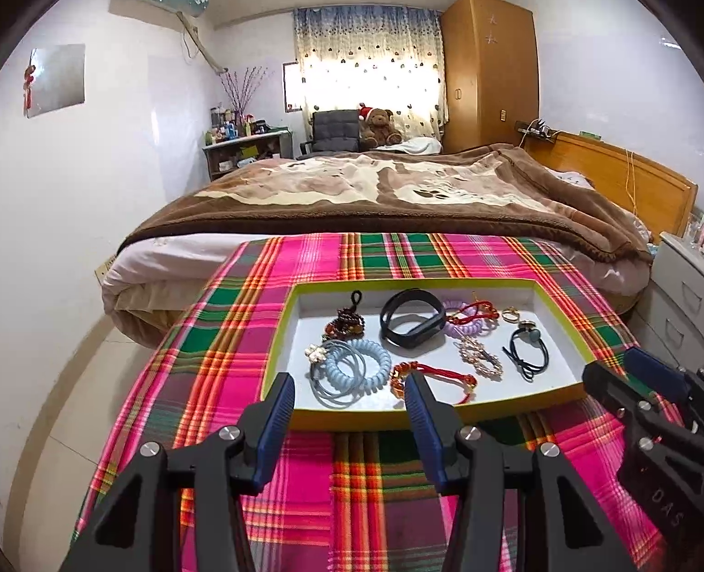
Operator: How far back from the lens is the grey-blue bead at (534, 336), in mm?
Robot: Approximately 237 millimeters
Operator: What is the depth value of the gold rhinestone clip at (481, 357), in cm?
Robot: Approximately 22.7 centimeters
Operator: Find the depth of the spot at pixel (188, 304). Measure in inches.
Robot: Approximately 23.1 inches
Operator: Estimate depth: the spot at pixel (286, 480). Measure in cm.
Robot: Approximately 14.7 centimeters
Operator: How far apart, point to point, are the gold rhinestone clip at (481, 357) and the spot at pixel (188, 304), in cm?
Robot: Approximately 62.0 centimeters
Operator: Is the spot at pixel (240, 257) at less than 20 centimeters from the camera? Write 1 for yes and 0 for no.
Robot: 0
